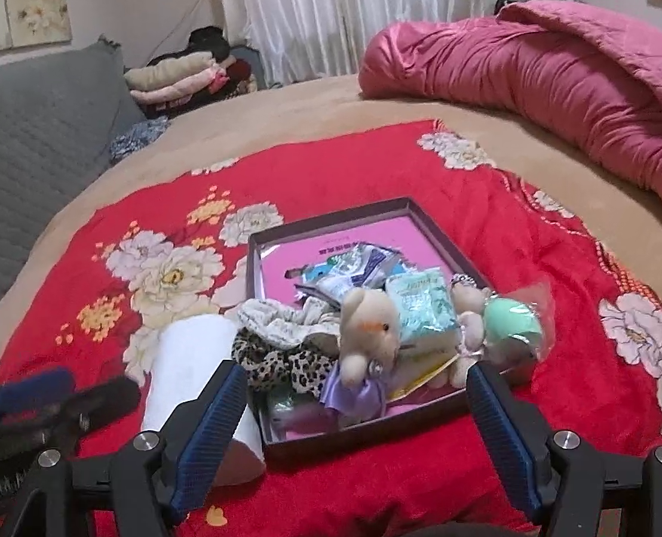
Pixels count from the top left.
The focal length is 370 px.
The cream scrunchie at <285, 321> lies at roughly 30 centimetres from the camera.
For the white paper roll at <189, 369> versus pixel <410, 207>, closer to the camera is the white paper roll at <189, 369>.
The distance between the lens and the purple bow at <354, 396> is 24 centimetres.
From the lens, the pink floor at <287, 265> is about 46 centimetres away.
The direct distance between the leopard scrunchie at <285, 369> and the bag at <513, 328> works out to 17 centimetres.
The distance from the camera to the rolled pink quilt at <605, 110> is 48 centimetres.
Between the purple bow at <354, 396> and pixel <410, 207>, the distance is 32 centimetres.
